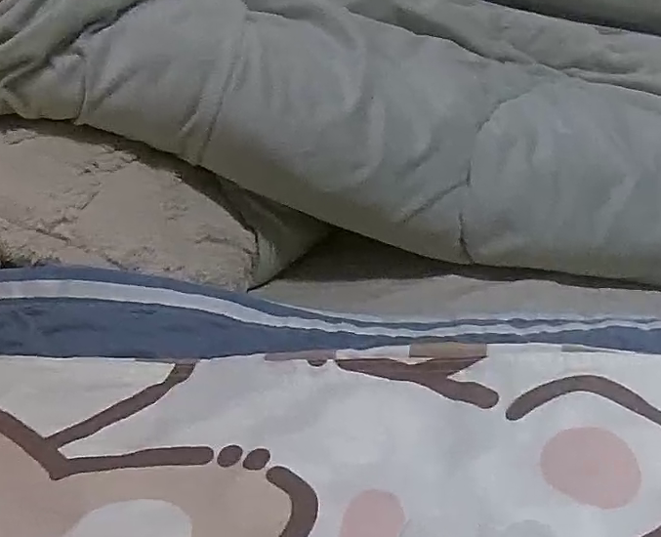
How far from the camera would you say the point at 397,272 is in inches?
22.61

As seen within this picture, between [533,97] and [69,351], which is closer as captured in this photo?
[69,351]

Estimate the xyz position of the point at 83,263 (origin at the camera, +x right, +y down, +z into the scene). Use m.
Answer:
(-0.161, -0.011, 0.461)

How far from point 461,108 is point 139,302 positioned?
0.27 m

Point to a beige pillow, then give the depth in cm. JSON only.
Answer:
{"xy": [21, 202], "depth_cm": 46.6}

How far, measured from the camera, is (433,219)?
53.1 centimetres

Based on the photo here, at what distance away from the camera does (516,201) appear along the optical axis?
524mm

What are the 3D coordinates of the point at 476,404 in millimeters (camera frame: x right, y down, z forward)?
(72, 67, 352)

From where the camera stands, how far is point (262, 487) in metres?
0.32

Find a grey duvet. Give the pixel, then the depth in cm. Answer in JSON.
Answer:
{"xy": [586, 144], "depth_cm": 53.8}

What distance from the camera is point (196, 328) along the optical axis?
0.44 metres

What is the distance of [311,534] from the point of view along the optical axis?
0.972ft

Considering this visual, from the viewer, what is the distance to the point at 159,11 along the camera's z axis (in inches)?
20.02

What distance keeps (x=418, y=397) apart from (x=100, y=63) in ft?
1.04

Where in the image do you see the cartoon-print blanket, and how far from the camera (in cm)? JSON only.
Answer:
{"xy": [586, 457], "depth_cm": 31.2}

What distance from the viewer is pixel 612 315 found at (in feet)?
1.55

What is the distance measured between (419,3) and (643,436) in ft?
1.54

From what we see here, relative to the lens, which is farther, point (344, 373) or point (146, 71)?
point (146, 71)

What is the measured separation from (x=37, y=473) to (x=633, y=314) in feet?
1.29

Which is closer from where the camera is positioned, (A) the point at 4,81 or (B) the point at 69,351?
(B) the point at 69,351
